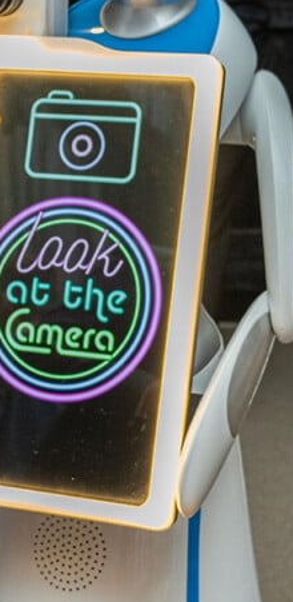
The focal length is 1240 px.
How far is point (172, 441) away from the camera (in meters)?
1.28

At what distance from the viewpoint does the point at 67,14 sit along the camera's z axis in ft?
4.64

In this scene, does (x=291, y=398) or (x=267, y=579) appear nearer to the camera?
(x=267, y=579)

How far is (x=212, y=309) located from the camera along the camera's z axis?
11.4ft

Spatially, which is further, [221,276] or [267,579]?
[221,276]

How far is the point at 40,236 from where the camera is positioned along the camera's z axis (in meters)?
1.32

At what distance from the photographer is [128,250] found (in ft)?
4.27

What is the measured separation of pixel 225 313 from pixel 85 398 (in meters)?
3.09

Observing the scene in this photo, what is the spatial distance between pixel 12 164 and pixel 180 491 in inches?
15.4

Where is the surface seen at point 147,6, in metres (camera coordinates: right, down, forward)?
(0.00, -0.33, 1.39)

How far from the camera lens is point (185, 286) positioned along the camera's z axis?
1.29m

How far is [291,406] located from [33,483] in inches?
88.9

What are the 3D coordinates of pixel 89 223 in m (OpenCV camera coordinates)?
(-0.06, -0.08, 1.31)

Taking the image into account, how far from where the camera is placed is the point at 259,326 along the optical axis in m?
1.40

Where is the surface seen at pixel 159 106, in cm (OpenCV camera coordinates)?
(1, -20, 130)

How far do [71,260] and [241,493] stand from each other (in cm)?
41

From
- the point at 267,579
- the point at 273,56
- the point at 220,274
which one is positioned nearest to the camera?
the point at 267,579

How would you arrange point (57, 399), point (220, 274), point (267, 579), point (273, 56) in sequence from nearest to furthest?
1. point (57, 399)
2. point (267, 579)
3. point (220, 274)
4. point (273, 56)

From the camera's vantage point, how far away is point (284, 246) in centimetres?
138

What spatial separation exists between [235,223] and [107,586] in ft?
10.0

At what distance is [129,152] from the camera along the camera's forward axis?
131cm

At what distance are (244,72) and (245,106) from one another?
4 cm

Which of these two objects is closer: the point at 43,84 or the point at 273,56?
the point at 43,84
